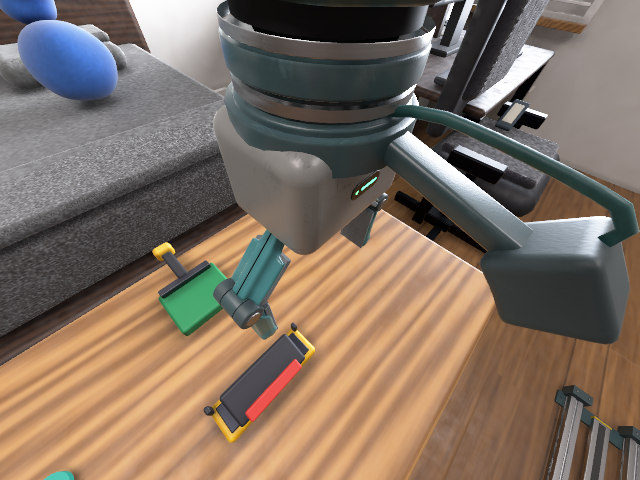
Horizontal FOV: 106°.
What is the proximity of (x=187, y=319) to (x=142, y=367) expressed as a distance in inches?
3.98

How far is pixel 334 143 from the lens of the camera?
0.07 meters

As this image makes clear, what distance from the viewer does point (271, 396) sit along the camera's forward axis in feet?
1.19

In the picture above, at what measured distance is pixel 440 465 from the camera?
2.904ft

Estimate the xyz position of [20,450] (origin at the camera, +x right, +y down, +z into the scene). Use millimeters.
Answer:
(-432, 304, 349)

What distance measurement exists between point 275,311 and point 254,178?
0.44 metres

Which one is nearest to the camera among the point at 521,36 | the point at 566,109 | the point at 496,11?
the point at 496,11

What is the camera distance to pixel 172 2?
1866 mm

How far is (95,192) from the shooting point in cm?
74.5

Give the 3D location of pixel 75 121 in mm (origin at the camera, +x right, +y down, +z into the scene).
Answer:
(-1084, -525, 1072)

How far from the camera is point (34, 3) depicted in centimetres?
95.4

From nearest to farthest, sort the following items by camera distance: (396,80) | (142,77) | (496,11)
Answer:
(396,80), (496,11), (142,77)

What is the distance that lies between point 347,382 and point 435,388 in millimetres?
154

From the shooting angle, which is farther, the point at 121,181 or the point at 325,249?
the point at 121,181

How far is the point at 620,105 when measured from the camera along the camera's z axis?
174.7 centimetres

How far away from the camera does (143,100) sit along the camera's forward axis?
1.22m

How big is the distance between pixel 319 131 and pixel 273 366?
15.71 inches

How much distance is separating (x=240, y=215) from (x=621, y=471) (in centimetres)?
180.7

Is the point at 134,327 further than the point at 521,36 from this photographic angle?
No

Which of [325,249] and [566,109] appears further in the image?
[566,109]

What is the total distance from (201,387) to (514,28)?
1.29 meters

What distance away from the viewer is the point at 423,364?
44.4 cm

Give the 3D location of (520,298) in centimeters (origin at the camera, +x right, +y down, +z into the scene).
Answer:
(5.3, 1.6, 6.4)
